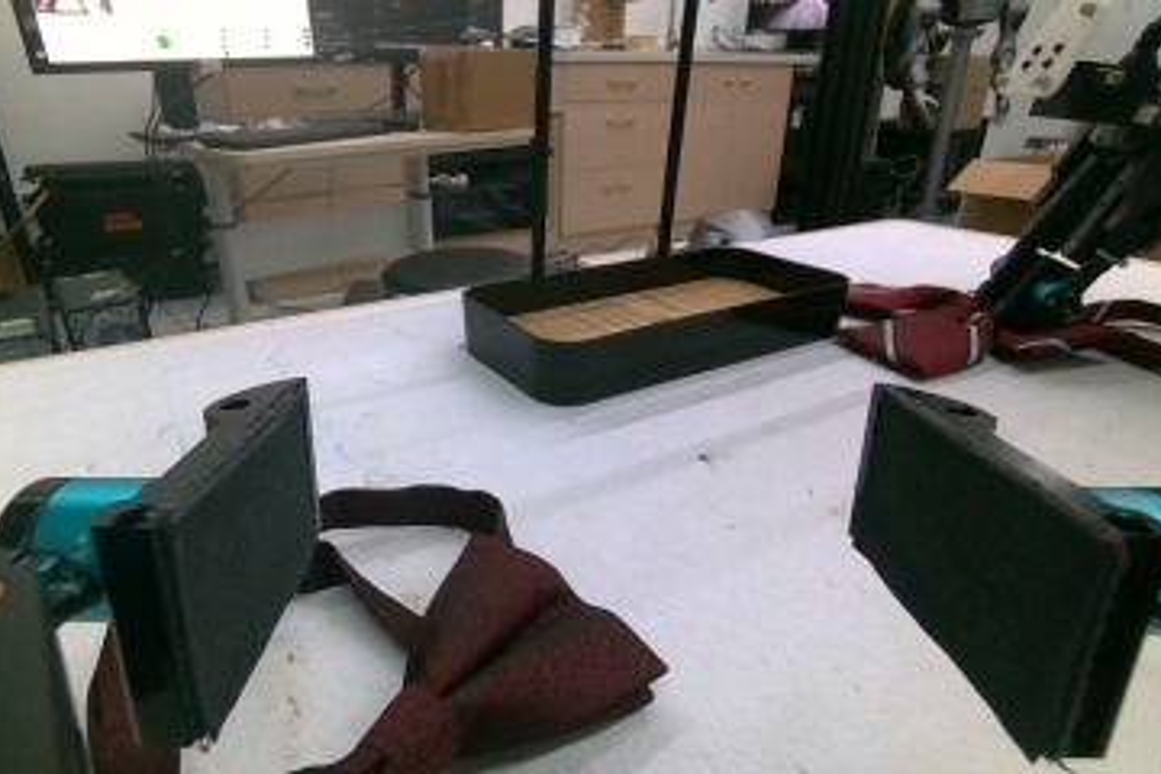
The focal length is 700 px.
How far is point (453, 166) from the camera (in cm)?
270.4
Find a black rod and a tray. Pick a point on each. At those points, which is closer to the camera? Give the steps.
Black rod: pixel (678, 120), depth ≈ 41.5 cm
Tray: pixel (688, 330), depth ≈ 32.3 cm
Comparison: 32.3 < 41.5
Answer: tray
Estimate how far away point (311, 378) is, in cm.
33.7
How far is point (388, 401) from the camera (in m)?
0.314
